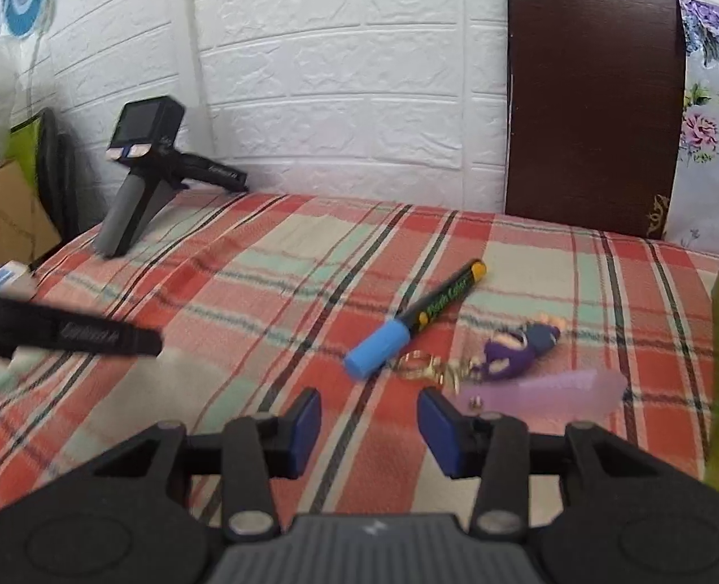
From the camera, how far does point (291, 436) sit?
0.093 metres

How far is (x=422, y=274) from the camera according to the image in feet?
1.035

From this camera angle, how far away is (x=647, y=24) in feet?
0.811

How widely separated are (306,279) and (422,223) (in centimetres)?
13.4

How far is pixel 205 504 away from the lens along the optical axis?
6.70 inches

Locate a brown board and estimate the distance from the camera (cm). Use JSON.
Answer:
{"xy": [596, 103], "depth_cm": 31.0}

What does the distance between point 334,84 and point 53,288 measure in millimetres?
363

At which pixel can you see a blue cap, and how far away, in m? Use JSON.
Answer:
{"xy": [379, 348], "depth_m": 0.233}

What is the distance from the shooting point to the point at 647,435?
171mm

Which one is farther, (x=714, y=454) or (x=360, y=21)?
(x=360, y=21)

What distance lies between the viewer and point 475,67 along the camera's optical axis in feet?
1.157

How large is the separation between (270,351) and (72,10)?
2.198 ft

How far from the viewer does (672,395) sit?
187mm

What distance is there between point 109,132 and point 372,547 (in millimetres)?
709

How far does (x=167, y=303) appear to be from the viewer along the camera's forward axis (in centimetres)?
30.4

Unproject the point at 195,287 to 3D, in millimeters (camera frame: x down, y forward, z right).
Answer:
(-4, 319, -131)

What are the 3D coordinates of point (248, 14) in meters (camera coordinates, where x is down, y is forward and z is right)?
(-0.314, 0.391, -0.129)

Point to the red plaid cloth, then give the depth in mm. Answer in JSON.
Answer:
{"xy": [262, 273], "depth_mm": 330}

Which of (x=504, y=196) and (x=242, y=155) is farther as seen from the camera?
(x=242, y=155)
